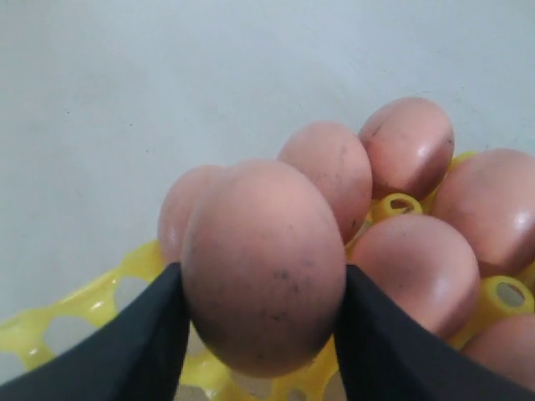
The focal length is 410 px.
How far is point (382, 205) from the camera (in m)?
0.168
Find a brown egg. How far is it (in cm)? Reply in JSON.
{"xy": [264, 262], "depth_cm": 9.0}
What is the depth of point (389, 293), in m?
0.127
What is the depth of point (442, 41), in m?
0.338
